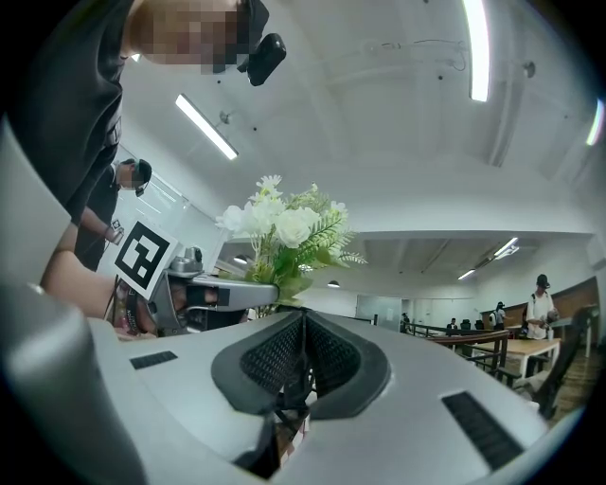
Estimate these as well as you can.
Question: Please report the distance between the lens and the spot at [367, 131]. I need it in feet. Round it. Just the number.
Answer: 6

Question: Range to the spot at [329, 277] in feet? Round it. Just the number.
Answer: 23

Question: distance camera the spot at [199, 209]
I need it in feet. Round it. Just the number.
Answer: 9

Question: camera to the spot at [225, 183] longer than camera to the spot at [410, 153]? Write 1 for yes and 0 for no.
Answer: 1

